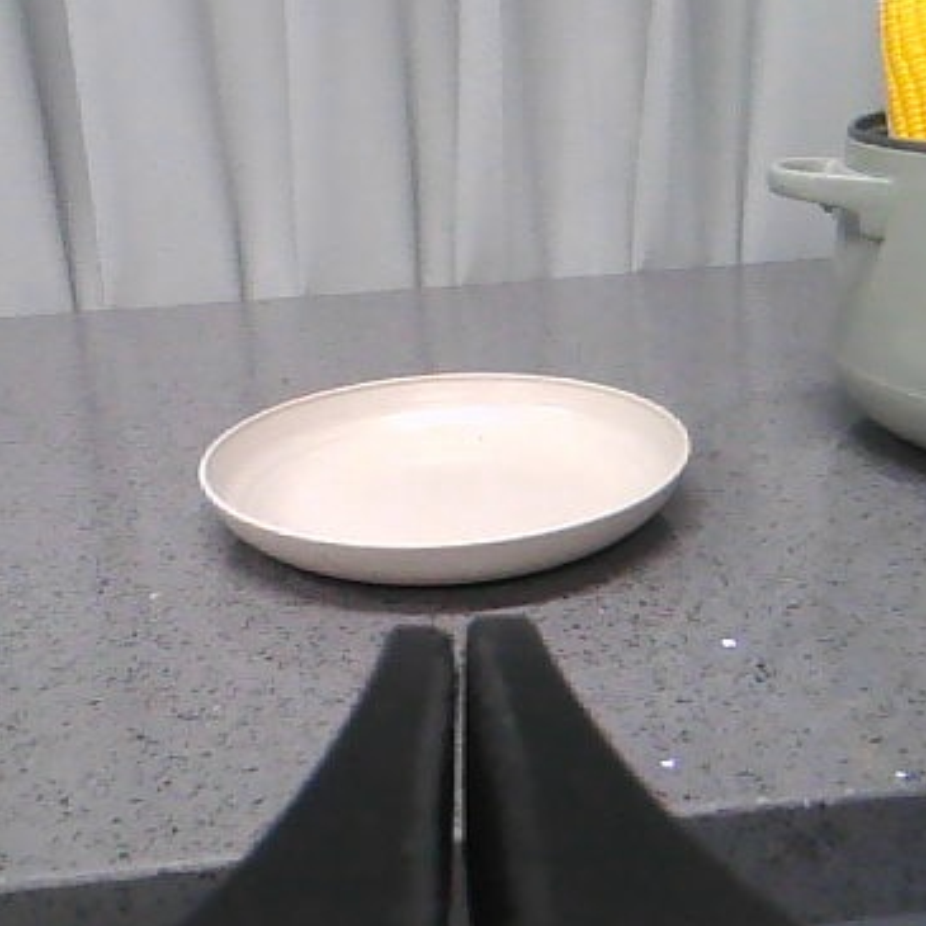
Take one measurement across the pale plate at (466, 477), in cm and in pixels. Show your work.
Real size: about 18.9 cm
Endpoints: (210, 494), (683, 463)
Apparent size = sqrt((683 - 210)^2 + (494 - 463)^2) = 474 px
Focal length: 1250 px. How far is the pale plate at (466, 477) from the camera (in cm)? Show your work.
Depth = focal length * real size / apparent size = 1250 * 18.9 / 474 = 49.8 cm
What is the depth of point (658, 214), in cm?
92.9
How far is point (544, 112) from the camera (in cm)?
92.2
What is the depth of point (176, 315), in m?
0.894
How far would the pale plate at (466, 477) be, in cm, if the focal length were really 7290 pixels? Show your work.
Depth = focal length * real size / apparent size = 7290 * 18.9 / 474 = 290.7 cm
